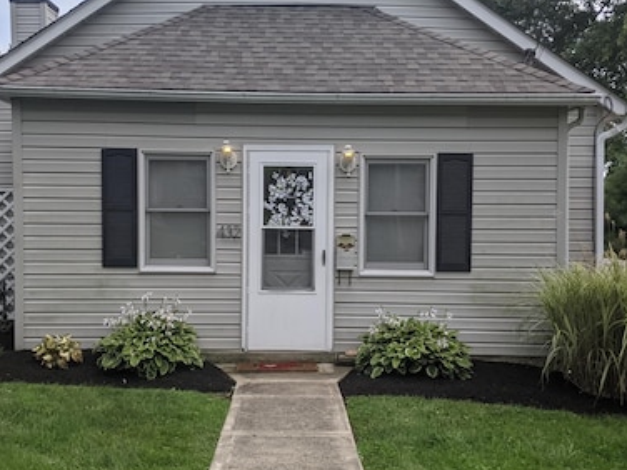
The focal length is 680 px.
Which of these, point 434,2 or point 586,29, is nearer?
point 434,2

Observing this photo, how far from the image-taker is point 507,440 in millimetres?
5193

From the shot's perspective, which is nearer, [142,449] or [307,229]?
[142,449]

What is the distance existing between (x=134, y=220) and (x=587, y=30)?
1933 cm

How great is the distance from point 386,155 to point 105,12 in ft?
14.2

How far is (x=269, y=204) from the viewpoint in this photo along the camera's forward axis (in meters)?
7.58

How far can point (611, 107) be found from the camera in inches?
334

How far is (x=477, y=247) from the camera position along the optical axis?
7660 mm

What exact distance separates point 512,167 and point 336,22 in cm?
304

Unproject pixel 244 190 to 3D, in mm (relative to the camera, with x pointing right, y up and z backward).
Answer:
(-765, 485, -7510)

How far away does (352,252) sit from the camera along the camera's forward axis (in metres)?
7.59

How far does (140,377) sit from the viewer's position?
6661 mm

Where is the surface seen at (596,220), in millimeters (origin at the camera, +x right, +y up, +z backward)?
(3990, 197, -9807)

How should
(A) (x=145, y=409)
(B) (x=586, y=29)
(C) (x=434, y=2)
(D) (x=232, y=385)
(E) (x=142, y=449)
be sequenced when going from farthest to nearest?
(B) (x=586, y=29), (C) (x=434, y=2), (D) (x=232, y=385), (A) (x=145, y=409), (E) (x=142, y=449)

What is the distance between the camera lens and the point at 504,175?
7.67 metres

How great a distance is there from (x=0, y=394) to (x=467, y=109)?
5.54 metres

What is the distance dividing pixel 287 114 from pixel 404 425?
3.73m

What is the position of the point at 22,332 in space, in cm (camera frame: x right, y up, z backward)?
(-324, -109, -747)

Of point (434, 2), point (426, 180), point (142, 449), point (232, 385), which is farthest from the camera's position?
point (434, 2)

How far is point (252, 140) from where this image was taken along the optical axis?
7549mm

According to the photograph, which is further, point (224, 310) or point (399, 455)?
point (224, 310)

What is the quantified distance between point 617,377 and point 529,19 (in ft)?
65.9

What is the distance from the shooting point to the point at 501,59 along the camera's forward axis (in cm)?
845
